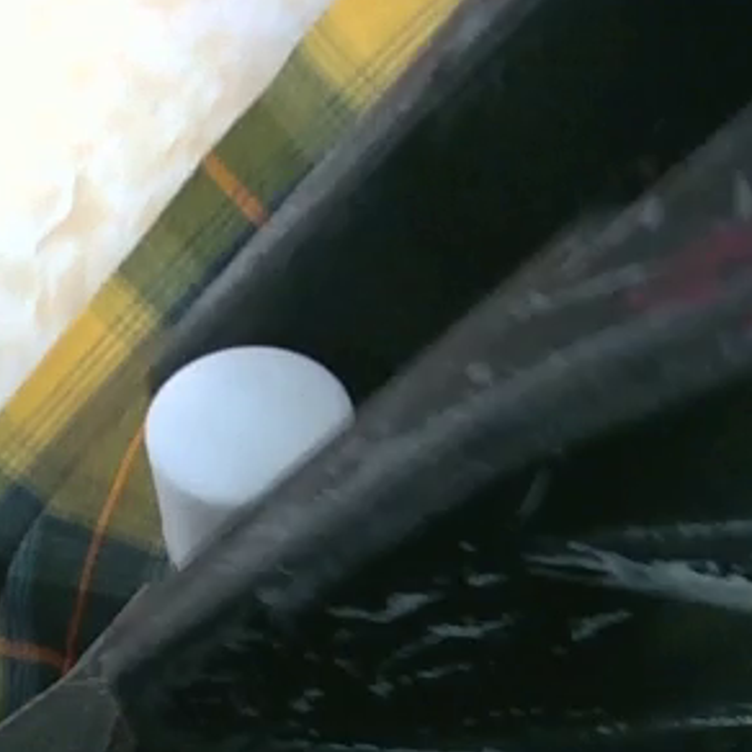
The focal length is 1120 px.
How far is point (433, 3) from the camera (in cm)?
29.5
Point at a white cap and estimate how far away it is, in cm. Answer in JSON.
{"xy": [248, 408], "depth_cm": 8.1}
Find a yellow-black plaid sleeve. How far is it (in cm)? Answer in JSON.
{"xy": [29, 554], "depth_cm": 28.5}
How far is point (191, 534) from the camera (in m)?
0.081
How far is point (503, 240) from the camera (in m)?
0.093
